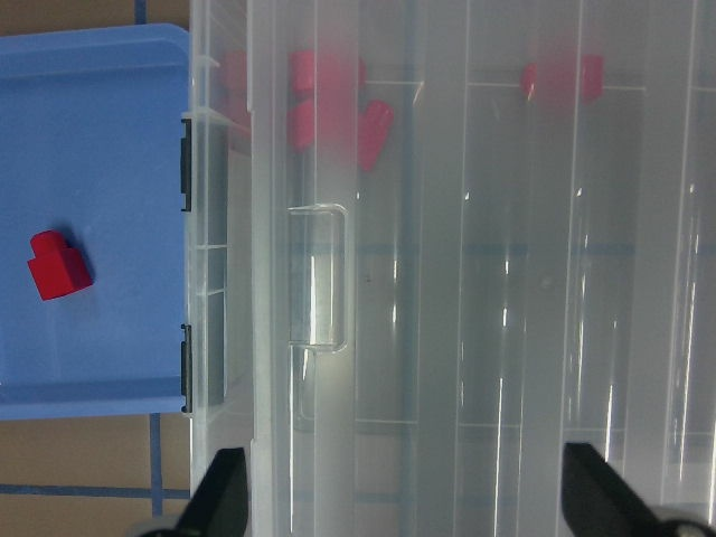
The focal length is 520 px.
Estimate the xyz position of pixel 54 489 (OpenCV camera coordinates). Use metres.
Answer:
(-0.300, 0.214, 0.505)

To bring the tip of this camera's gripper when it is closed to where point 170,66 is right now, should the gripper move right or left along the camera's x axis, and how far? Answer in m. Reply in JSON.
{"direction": "left", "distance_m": 0.180}

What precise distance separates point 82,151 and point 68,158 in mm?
14

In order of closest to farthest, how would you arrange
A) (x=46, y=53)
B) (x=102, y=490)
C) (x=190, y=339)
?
(x=190, y=339), (x=46, y=53), (x=102, y=490)

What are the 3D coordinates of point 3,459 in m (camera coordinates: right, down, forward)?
(-0.348, 0.184, 0.503)

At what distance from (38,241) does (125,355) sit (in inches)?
4.98

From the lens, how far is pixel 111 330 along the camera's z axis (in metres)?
0.485

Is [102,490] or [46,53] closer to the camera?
[46,53]

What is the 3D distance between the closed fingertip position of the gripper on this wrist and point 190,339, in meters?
0.188

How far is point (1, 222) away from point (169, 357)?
0.199 metres

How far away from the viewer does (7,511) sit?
508 millimetres

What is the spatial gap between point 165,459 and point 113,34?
385 mm

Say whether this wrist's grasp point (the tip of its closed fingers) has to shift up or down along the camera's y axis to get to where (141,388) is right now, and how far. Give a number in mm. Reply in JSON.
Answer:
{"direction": "down", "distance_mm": 52}

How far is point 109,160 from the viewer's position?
46.9 cm

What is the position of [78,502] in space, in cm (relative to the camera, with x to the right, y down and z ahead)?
(-27.6, 22.7, 50.5)

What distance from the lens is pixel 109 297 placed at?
48.2 cm

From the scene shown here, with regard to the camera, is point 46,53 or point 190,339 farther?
point 46,53

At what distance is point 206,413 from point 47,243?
0.256 m

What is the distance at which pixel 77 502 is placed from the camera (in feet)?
1.657

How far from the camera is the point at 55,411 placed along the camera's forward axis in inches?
18.59

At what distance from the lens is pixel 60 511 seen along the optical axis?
50.7 cm

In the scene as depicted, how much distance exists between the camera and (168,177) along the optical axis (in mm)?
468

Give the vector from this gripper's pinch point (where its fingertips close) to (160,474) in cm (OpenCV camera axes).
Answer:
(-20.5, 13.9, 33.8)

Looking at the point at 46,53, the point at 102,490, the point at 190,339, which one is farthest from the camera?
the point at 102,490

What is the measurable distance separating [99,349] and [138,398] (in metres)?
0.064

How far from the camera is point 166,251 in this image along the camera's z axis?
47.5 centimetres
